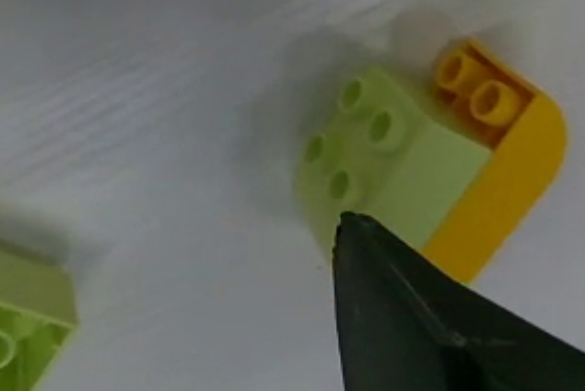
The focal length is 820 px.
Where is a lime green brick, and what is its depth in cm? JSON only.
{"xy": [395, 162], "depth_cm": 17.4}
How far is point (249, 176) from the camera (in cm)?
20.5
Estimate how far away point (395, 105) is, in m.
0.179
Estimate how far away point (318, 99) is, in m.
0.198
